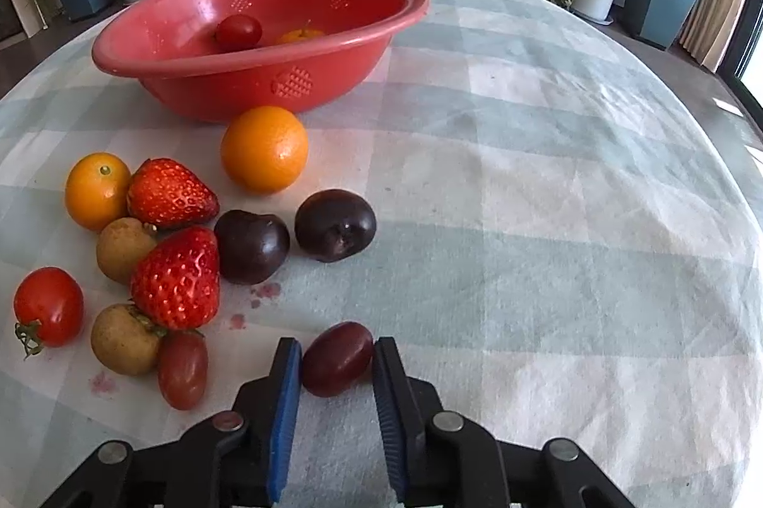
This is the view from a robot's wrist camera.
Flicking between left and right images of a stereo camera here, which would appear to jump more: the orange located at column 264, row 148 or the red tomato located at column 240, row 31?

the orange

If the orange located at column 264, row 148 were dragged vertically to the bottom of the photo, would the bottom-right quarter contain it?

no

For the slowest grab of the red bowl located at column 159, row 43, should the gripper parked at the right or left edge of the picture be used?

right

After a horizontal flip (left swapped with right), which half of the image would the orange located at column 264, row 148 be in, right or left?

right

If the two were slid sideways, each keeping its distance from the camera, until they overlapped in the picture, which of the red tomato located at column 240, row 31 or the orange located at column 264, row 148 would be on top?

the orange

